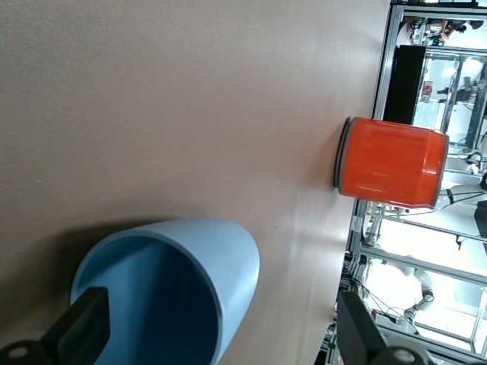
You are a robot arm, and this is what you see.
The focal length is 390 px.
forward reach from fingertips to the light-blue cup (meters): 0.068
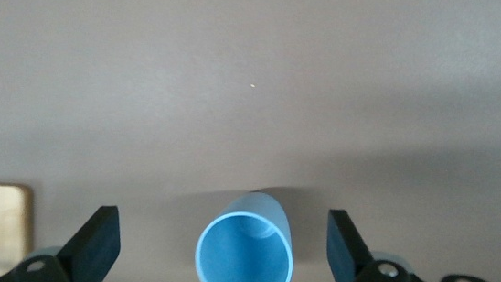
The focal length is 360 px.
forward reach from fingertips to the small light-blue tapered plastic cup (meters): 0.189
